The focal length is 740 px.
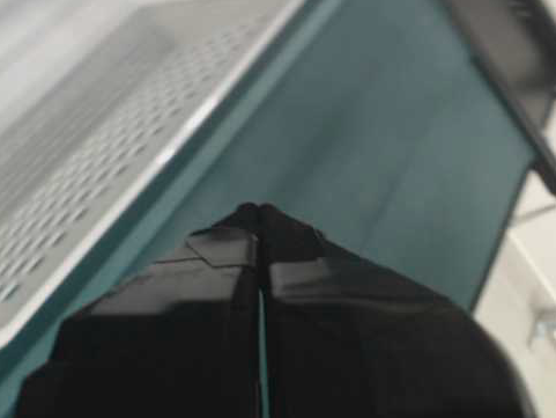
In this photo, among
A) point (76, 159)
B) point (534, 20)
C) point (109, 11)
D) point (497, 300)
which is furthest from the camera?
point (497, 300)

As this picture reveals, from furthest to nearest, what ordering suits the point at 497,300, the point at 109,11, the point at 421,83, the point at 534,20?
the point at 497,300
the point at 534,20
the point at 421,83
the point at 109,11

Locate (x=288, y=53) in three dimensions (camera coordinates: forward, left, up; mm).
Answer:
(588, -8, 124)

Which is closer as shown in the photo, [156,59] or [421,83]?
[156,59]

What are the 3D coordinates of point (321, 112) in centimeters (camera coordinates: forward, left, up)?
(60.0, -3.6, 7.8)

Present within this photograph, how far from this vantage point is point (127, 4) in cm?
49.7

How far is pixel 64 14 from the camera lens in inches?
18.24

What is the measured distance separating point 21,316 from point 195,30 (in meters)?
0.272

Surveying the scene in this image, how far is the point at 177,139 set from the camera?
35.1cm

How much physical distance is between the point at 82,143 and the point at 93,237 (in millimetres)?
155

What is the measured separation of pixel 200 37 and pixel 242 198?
117 mm

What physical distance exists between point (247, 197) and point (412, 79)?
239 mm

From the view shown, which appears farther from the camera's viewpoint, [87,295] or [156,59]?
[156,59]

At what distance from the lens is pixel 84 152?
0.429 meters

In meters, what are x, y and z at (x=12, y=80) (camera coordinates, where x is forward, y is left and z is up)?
(0.432, 0.158, 0.076)

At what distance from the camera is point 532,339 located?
6.922ft

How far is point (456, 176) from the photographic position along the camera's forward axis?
0.701m

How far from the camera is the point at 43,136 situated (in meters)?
0.439

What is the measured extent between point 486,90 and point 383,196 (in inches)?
8.65

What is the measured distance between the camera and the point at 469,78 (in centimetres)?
75.1

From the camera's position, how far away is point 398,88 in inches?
26.31

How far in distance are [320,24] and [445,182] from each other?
0.192m

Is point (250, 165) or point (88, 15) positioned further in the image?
point (250, 165)
